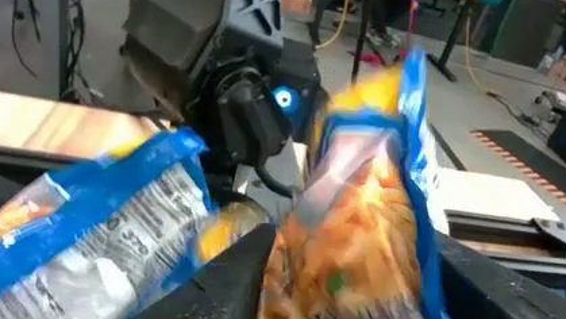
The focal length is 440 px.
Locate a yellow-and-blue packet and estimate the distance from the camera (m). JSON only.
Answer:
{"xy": [354, 242], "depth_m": 0.078}

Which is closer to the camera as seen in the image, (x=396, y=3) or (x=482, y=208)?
(x=482, y=208)

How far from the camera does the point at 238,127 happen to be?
23.7cm

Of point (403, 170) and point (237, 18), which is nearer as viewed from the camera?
point (403, 170)

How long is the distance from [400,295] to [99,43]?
2497mm

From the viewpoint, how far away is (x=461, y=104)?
11.171ft

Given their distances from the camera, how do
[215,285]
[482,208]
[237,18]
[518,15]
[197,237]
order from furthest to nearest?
1. [518,15]
2. [482,208]
3. [237,18]
4. [197,237]
5. [215,285]

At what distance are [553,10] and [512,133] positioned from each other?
2.10 m

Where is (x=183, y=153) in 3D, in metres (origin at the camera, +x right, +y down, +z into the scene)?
(-0.039, -0.002, 0.176)

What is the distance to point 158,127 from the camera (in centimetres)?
41.3

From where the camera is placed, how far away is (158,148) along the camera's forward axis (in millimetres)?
173

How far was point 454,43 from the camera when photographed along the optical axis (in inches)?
155.16

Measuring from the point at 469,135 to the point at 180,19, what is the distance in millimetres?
2971

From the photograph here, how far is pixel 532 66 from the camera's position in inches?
183.81

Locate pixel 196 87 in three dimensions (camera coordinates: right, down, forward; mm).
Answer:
(-43, -36, 227)

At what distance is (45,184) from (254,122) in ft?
0.35

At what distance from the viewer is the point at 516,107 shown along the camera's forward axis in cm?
362.4

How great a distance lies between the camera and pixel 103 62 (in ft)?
7.38
